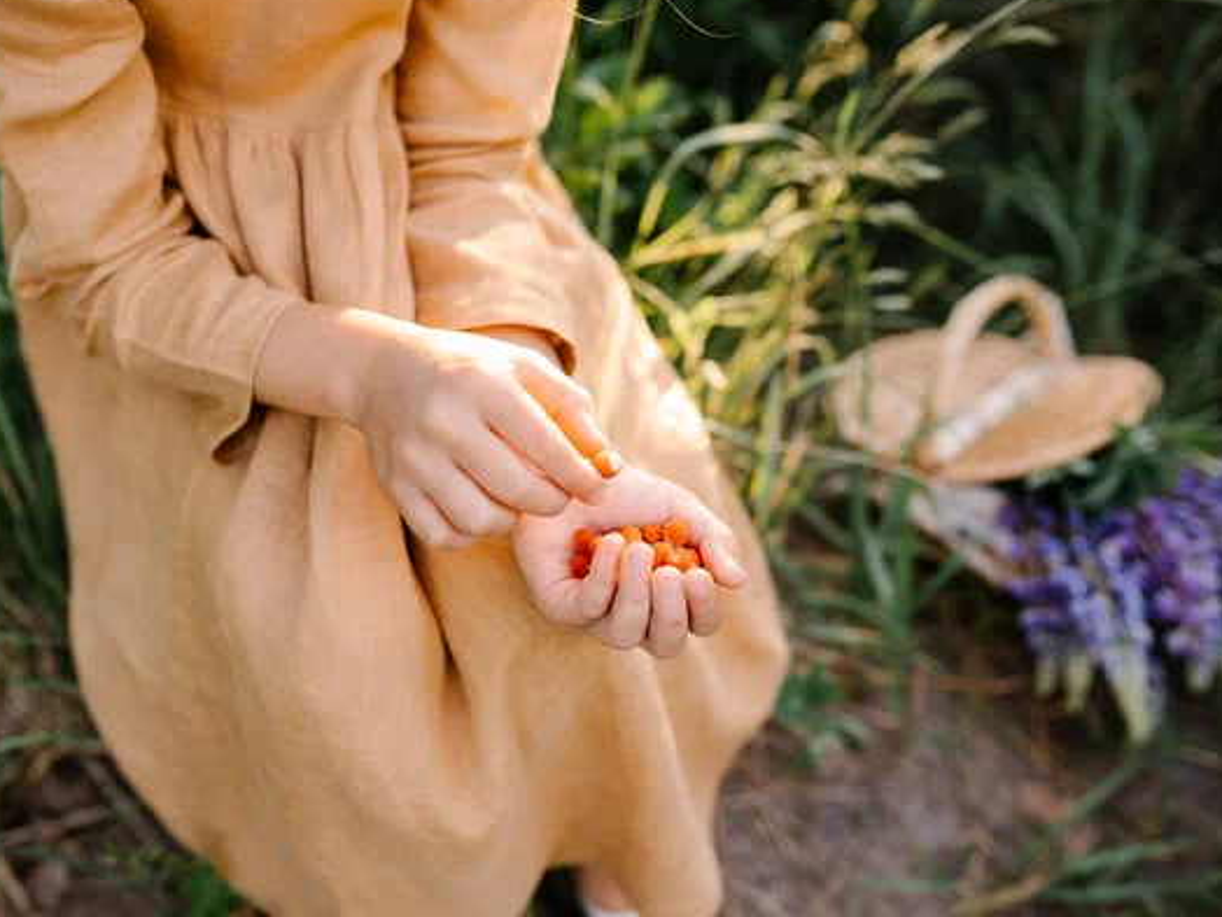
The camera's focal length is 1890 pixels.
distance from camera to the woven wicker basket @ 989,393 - 2.08 metres
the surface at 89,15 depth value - 1.29 metres
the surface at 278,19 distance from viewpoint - 1.36 metres
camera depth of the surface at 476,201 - 1.46 metres
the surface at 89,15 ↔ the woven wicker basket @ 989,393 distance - 1.14 metres
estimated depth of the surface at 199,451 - 1.41 metres
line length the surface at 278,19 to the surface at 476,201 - 0.21 metres
